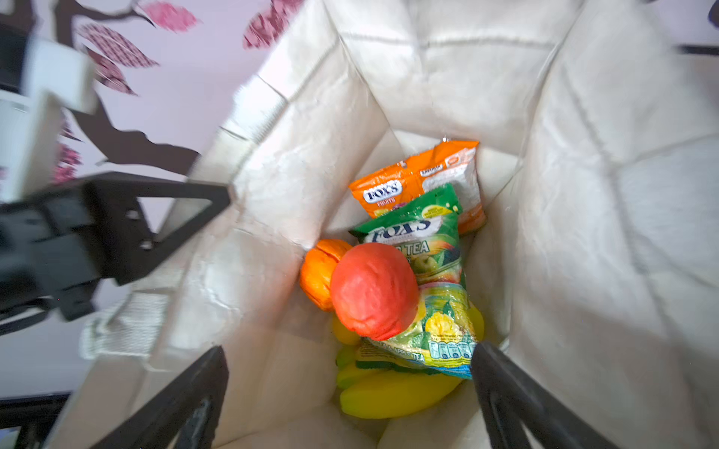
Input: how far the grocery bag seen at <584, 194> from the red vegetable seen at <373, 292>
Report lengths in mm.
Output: around 134 millimetres
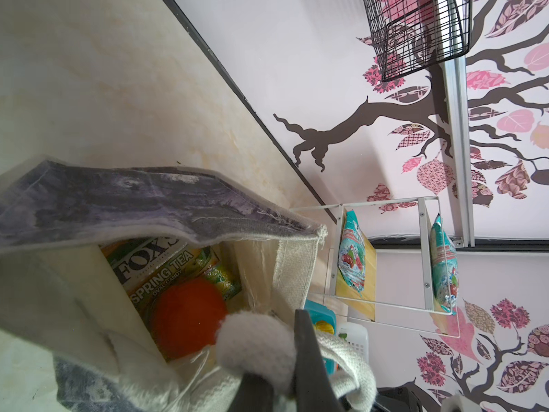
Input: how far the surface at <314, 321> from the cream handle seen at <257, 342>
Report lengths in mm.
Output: around 578 millimetres
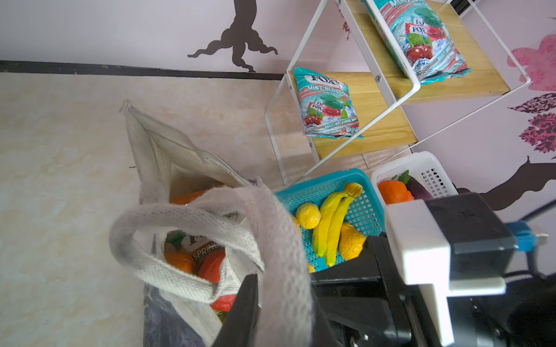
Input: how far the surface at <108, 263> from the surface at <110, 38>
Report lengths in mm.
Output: around 441 millimetres
